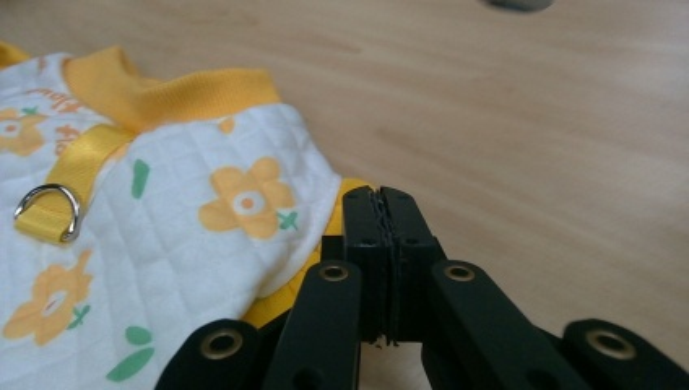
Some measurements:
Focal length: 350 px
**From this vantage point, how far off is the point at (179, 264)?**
about 89 mm

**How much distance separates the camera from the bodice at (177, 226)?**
about 94 mm

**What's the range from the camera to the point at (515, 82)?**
about 178 mm

